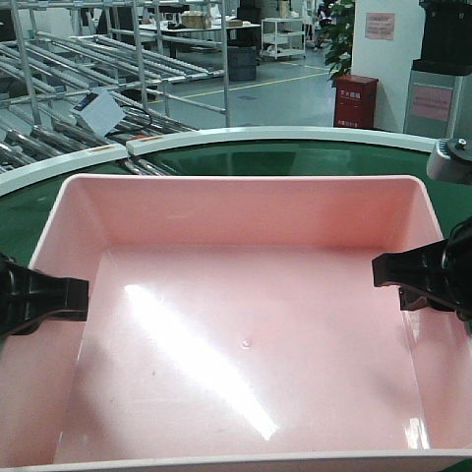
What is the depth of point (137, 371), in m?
0.427
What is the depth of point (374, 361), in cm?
43.5
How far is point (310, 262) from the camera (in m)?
0.501
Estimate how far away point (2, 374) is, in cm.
32.4
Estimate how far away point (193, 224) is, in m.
0.480
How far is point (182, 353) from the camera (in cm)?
43.6
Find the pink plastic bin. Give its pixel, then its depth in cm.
(232, 321), 45.6 cm
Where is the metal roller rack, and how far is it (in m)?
(39, 97), 2.164 m
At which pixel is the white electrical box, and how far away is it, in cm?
(96, 109), 196.9 cm
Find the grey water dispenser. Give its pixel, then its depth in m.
(446, 94), 3.304 m
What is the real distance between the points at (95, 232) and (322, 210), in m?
0.223
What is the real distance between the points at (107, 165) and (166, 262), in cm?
119.0
